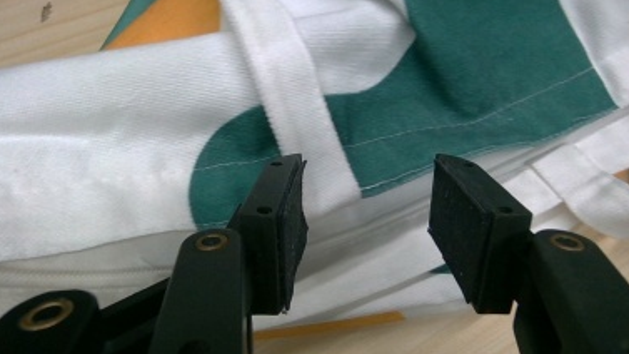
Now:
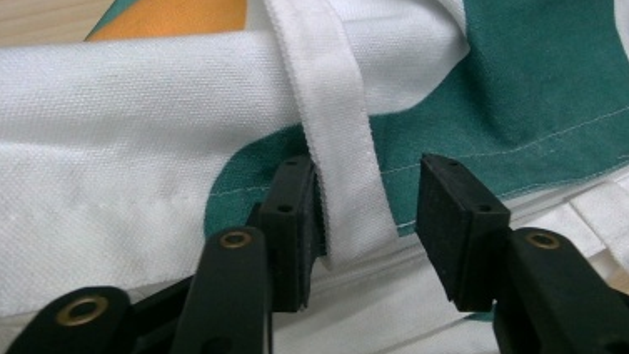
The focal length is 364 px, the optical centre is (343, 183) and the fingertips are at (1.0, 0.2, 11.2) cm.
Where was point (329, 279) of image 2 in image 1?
[311, 247]
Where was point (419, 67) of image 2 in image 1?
[370, 52]
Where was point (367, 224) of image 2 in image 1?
[332, 190]
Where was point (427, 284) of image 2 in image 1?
[401, 245]
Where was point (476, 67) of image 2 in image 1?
[424, 47]
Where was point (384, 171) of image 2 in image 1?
[350, 145]
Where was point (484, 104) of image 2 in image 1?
[438, 81]
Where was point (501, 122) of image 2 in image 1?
[457, 96]
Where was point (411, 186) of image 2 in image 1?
[376, 156]
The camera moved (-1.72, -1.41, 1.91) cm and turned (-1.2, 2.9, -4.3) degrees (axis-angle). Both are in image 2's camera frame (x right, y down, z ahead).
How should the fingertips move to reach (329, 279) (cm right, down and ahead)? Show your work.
Same point in image 1: (311, 247)
Lens distortion: small
With the camera's turn undone = (311, 247) rotated by (1.2, -2.9, 4.3) degrees = (288, 236)
Shift in y = 236 - 279 = -43 px
Pixels from centre = 236 - 183 = 53 px
Depth = (focal length × move down - pixels from centre × move ahead) / shift = (364 × (-1.41) - 53 × 1.91) / (-43) = (-513.24 - 101.23) / (-43) = -614.47 / (-43) = 14.3 cm
Right of the camera = (x - centre x) × depth / focal length = (329 - 343) × 14.3 / 364 = -0.6 cm
Down from the camera = (y - centre y) × depth / focal length = (279 - 183) × 14.3 / 364 = 3.8 cm
From the fingertips = (right, down, depth) - fingertips = (-0.6, 3.8, 14.3) - (1.0, 0.2, 11.2) = (-1.6, 3.6, 3.1) cm
Is that point where the fingertips would close? no
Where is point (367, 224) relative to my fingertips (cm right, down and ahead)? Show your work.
Same point in image 1: (332, 190)
Lens distortion: small
With the camera's turn undone = (332, 190) rotated by (1.2, -2.9, 4.3) degrees = (313, 181)
Shift in x = 313 - 367 = -54 px
Pixels from centre = 313 - 343 = -30 px
Depth = (focal length × move right - pixels from centre × move ahead) / shift = (364 × (-1.72) - (-30) × 1.91) / (-54) = (-626.08 - (-57.3)) / (-54) = -568.78 / (-54) = 10.5 cm
Right of the camera = (x - centre x) × depth / focal length = (367 - 343) × 10.5 / 364 = 0.7 cm
Down from the camera = (y - centre y) × depth / focal length = (224 - 183) × 10.5 / 364 = 1.2 cm
From the fingertips = (right, down, depth) - fingertips = (0.7, 1.2, 10.5) - (1.0, 0.2, 11.2) = (-0.3, 1.0, -0.7) cm
Is that point where the fingertips would close? yes
